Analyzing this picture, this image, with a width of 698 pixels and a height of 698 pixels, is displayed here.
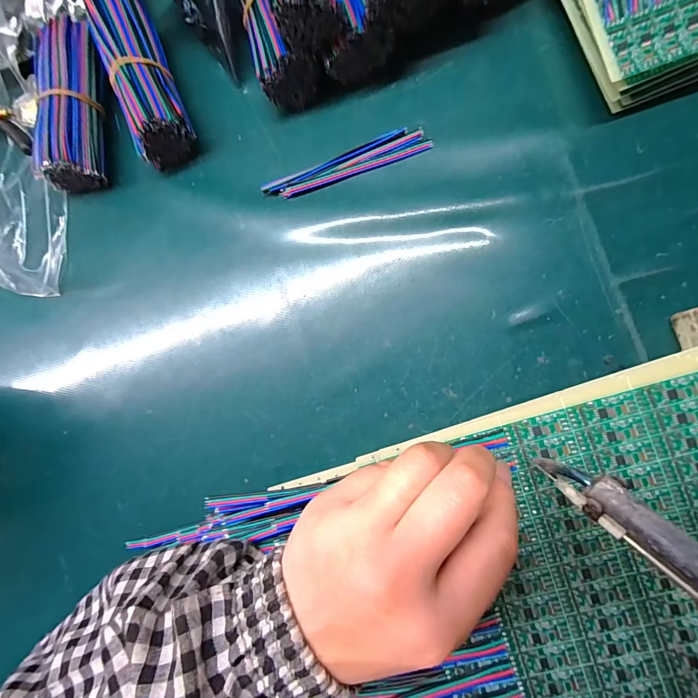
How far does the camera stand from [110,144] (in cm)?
27.8

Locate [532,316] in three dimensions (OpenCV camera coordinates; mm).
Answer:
(112, -19, 232)

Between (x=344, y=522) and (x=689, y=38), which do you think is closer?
(x=344, y=522)

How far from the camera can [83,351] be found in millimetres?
270

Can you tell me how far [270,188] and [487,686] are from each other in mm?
310

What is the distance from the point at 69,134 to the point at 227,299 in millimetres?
146

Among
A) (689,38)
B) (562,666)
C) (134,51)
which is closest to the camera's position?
(562,666)

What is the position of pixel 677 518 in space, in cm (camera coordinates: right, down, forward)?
(15.7, 8.1, 17.9)

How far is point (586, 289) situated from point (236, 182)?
0.236 metres

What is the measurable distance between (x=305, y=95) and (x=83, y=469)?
29.6cm

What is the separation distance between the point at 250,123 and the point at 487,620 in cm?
33.5

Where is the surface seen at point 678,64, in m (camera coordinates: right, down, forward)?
(0.180, -0.155, 0.214)

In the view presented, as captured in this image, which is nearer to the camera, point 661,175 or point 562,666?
point 562,666

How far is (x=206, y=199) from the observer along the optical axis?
26.9 centimetres

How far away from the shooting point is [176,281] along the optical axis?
0.267m

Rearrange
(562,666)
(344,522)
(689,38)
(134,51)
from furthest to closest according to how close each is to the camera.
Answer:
(134,51) > (689,38) > (562,666) > (344,522)

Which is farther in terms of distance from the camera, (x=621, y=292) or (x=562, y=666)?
(x=621, y=292)

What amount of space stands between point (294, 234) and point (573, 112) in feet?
0.620

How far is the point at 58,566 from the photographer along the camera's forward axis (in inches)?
10.16

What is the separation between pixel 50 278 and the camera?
279 mm

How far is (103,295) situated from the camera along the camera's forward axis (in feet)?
0.910

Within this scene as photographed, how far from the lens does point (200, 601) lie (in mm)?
158

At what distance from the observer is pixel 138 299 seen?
27.0cm
